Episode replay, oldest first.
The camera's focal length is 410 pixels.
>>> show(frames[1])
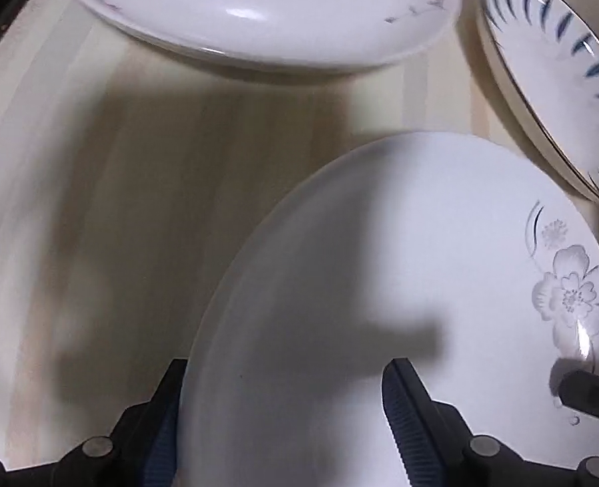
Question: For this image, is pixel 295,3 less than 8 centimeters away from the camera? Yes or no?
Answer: No

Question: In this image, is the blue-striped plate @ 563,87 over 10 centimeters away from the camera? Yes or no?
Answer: Yes

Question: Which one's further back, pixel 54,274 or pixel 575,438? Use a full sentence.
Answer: Between pixel 54,274 and pixel 575,438, the more distant from the lens is pixel 575,438.

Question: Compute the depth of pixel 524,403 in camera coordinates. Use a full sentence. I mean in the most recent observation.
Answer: The distance between the lens and pixel 524,403 is 15.9 centimeters.

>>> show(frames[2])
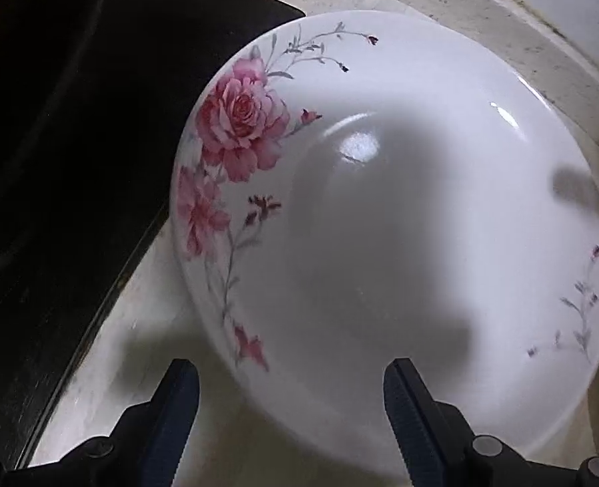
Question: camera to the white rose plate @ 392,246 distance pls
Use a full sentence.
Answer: The camera sees the white rose plate @ 392,246 at a depth of 19.7 centimeters.

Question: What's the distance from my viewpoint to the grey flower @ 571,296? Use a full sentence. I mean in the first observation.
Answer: The distance from the camera to the grey flower @ 571,296 is 16.9 centimeters.

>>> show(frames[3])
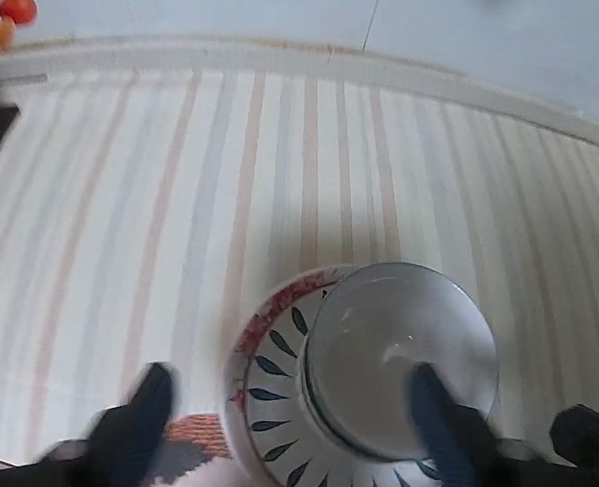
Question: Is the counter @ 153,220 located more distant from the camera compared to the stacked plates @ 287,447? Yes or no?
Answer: Yes

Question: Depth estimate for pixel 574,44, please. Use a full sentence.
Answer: The camera sees pixel 574,44 at a depth of 43.5 centimeters.

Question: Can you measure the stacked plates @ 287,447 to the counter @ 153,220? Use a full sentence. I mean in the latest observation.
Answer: In the real scene, the stacked plates @ 287,447 and the counter @ 153,220 are separated by 25.2 centimeters, point to point.

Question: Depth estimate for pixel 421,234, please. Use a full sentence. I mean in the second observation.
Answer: The distance from the camera to pixel 421,234 comes out to 20.2 centimeters.

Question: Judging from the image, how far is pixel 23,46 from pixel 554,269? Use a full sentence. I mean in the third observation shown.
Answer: Measured point to point, pixel 23,46 and pixel 554,269 are 80.4 centimeters apart.

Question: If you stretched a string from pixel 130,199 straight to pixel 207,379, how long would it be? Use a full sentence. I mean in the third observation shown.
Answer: The direct distance between pixel 130,199 and pixel 207,379 works out to 20.5 centimeters.

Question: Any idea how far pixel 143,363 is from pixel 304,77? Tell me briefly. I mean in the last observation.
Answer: Straight-line distance, pixel 143,363 to pixel 304,77: 41.3 centimeters.

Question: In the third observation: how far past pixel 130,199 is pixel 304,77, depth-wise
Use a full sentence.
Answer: The difference in camera distance, pixel 304,77 minus pixel 130,199, is 12.4 centimeters.

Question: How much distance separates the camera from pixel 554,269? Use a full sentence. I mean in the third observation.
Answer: Pixel 554,269 lies at roughly 43.4 centimeters from the camera.

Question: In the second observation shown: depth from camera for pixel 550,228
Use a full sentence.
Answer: The distance from the camera to pixel 550,228 comes out to 20.0 centimeters.

